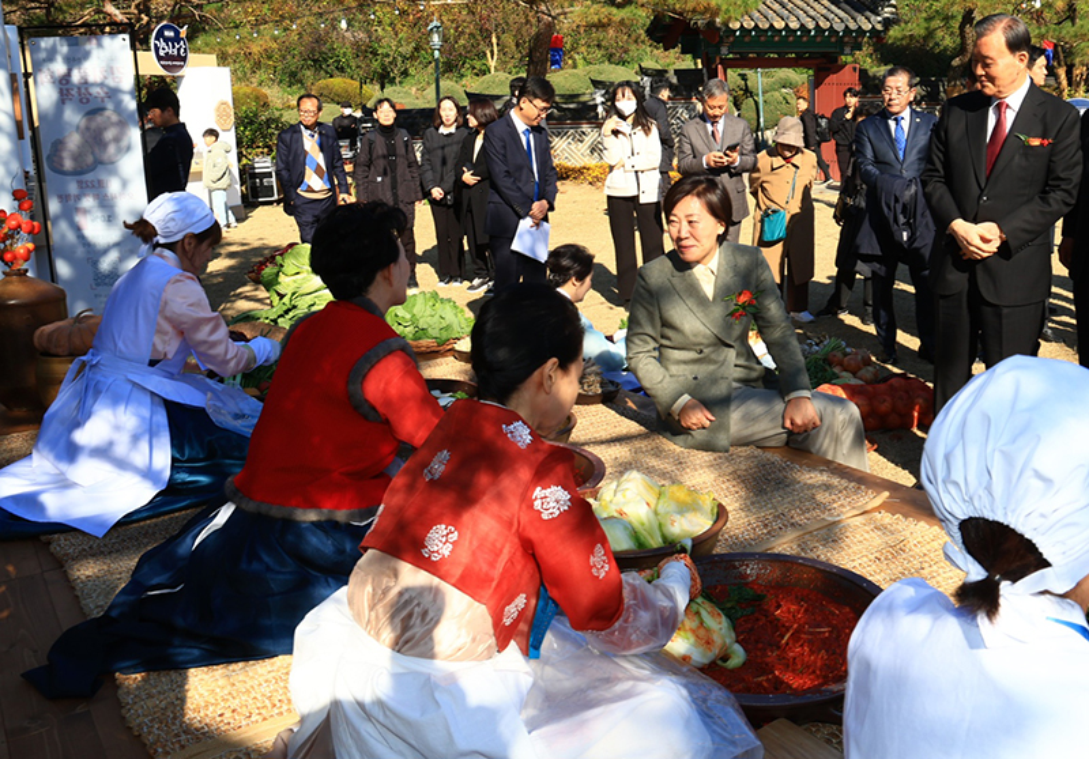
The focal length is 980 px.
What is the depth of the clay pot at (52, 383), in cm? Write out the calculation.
Edges: (44, 354), (44, 409)
Actual size ≈ 27.8 cm
Apparent size = 409 − 354 = 55 px
Distance = focal length × actual size ÷ apparent size = 980 × 27.8 ÷ 55 = 495.3 cm
